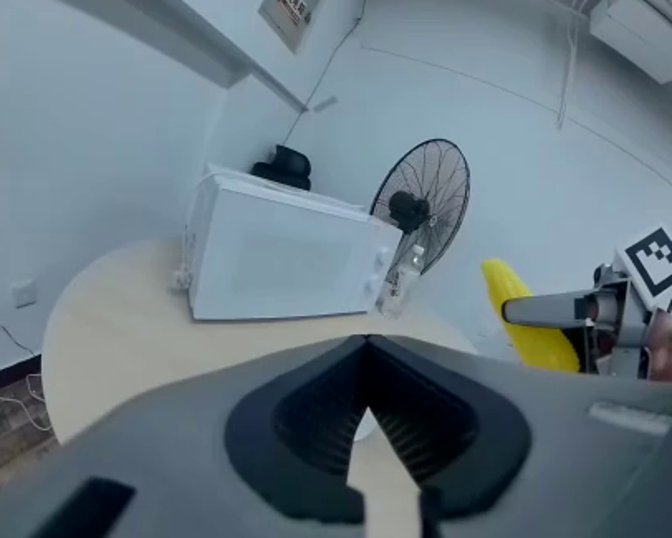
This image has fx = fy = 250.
(1) Point <259, 217> — depth?
Solution: Approx. 414 mm
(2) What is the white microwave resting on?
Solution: The white microwave is on a round, light wooden table.
(3) Find the distance between point <374, 272> and the camera.
Solution: Approx. 644 mm
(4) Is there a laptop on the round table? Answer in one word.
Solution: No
(5) The point at pixel <540, 345> and point <254, 19>: which is further from the camera?
Solution: Point <254, 19>
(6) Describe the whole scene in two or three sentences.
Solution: A wide-angle view past a dark gripper shows a round, light wooden table with a white microwave and a clear bottle on it, in a room with pale walls. A black fan stands behind them, and a dark object sits on top of the microwave. On the right is another gripper-like device with a yellow part and a black-and-white square marker.
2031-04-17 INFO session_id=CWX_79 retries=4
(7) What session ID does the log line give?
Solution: The session ID is CWX_79.
